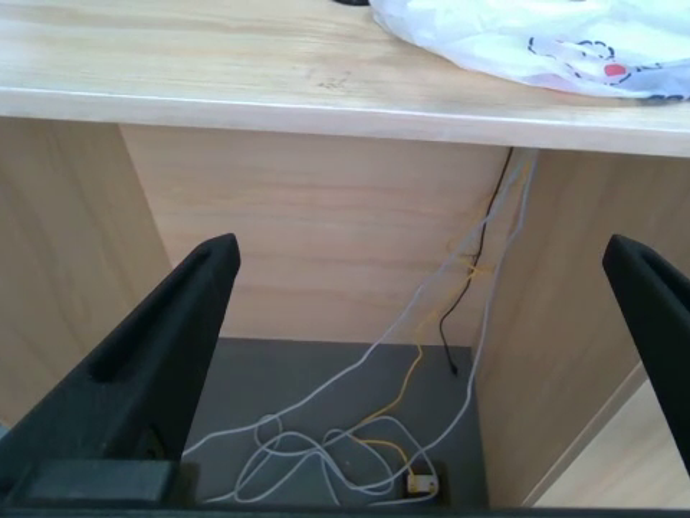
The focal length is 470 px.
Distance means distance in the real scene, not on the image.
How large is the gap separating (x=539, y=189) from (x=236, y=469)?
2.801ft

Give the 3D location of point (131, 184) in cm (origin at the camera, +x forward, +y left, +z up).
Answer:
(89.7, 38.4, 13.2)

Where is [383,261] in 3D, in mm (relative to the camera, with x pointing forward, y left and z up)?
(1022, -83, -8)

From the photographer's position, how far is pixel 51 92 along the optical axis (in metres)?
0.289

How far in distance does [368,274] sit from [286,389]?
35.6 centimetres

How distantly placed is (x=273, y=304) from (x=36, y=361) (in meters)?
0.534

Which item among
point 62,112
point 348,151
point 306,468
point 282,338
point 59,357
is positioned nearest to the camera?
point 62,112

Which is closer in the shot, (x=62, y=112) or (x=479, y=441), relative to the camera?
(x=62, y=112)

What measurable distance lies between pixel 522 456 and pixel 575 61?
28.72 inches

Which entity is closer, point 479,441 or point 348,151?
point 348,151

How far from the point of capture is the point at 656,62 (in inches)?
11.18

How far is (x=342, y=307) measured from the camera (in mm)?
1144

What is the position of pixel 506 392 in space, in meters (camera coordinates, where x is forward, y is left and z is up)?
(0.899, -0.317, -0.264)

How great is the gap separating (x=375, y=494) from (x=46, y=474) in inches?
42.04

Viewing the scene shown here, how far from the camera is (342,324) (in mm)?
1190

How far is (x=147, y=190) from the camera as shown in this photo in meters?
0.938

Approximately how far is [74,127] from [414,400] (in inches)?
34.44

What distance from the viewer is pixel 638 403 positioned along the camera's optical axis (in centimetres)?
50.1

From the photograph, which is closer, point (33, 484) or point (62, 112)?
point (33, 484)

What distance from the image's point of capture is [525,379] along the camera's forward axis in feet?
2.635

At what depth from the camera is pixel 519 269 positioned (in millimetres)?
841

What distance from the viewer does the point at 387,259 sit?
3.350 feet

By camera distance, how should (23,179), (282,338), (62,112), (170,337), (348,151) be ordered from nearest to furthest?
1. (170,337)
2. (62,112)
3. (23,179)
4. (348,151)
5. (282,338)
